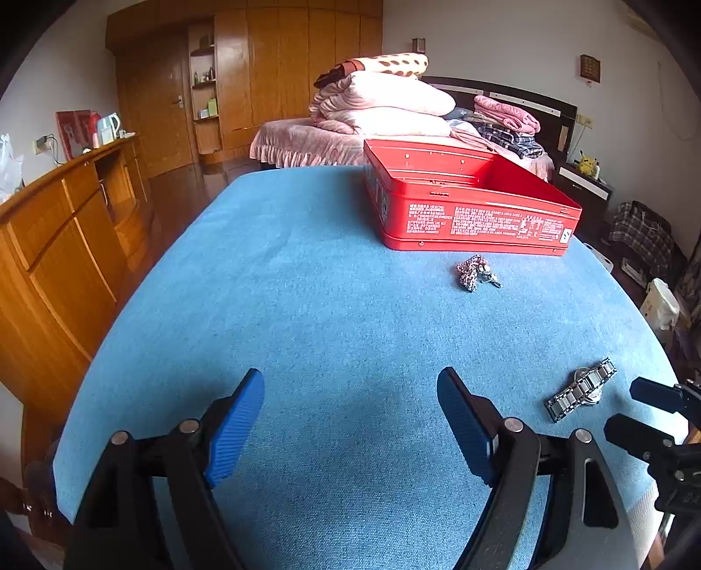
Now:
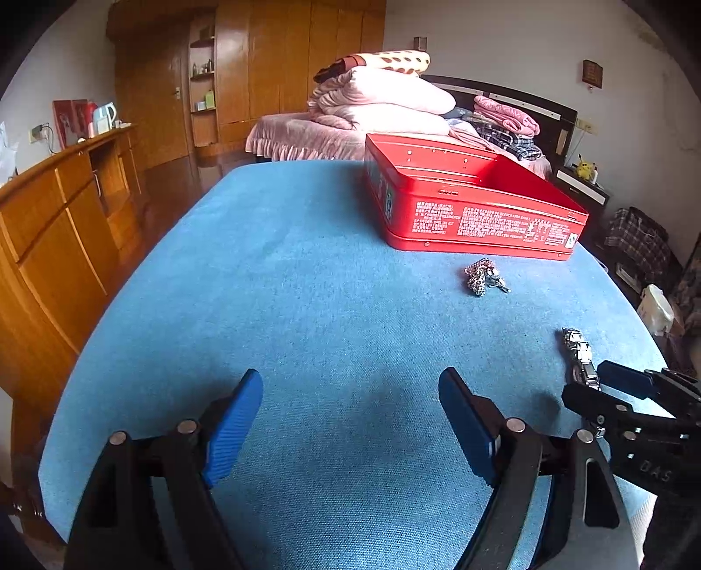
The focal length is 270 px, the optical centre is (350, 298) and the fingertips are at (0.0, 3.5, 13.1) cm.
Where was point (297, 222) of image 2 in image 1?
[298, 227]
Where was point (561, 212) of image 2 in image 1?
[555, 208]
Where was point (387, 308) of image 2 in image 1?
[381, 305]
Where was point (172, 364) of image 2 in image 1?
[181, 360]
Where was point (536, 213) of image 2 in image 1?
[528, 210]
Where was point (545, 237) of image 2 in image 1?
[539, 233]
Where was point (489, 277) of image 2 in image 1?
[481, 273]
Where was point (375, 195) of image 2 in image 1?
[372, 198]
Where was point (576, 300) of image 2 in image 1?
[569, 292]
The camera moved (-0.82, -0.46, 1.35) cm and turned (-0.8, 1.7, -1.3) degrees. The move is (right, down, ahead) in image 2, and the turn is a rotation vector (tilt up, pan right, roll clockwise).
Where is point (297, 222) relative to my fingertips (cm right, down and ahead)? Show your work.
Match in image 1: (298, 227)
Lens distortion: small
Corrected for the turn = (298, 227) rotated by (0.8, -1.7, 1.3) degrees = (291, 221)
Disparity in x = 291 - 297 = -6 px, too small to triangulate
Depth: about 26.6 cm
Right of the camera: about -5.5 cm
Down from the camera: about -7.8 cm
Offset = (right, down, depth) - fingertips = (-5.5, -7.8, 26.6) - (0.0, 3.5, 13.1) = (-5.5, -11.3, 13.5) cm
Between the fingers? no
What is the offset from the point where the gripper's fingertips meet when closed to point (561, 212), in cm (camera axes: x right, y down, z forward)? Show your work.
Match in image 1: (555, 208)
Lens distortion: too large to triangulate
Depth: about 20.8 cm
Right of the camera: about 22.3 cm
Down from the camera: about -9.1 cm
Offset = (right, down, depth) - fingertips = (22.3, -9.1, 20.8) - (0.0, 3.5, 13.1) = (22.3, -12.6, 7.7) cm
Between the fingers? no
